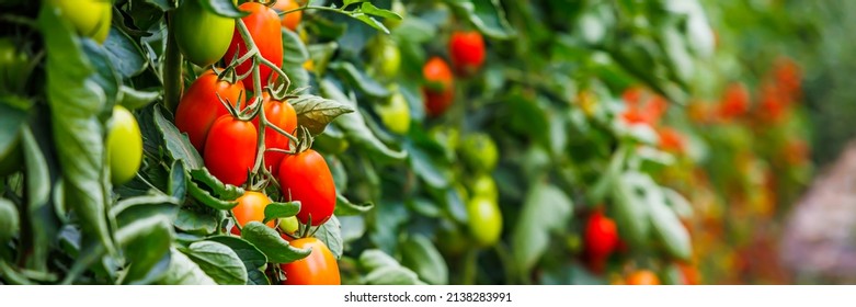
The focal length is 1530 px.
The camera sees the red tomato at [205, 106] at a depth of four feet.
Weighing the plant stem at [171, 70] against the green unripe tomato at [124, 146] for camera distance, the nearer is the green unripe tomato.
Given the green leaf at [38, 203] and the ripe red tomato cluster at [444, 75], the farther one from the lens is the ripe red tomato cluster.
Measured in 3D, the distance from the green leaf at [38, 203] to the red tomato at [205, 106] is one foot.
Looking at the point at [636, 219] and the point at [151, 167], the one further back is the point at [636, 219].
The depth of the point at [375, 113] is six feet.
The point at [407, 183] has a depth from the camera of seven feet.
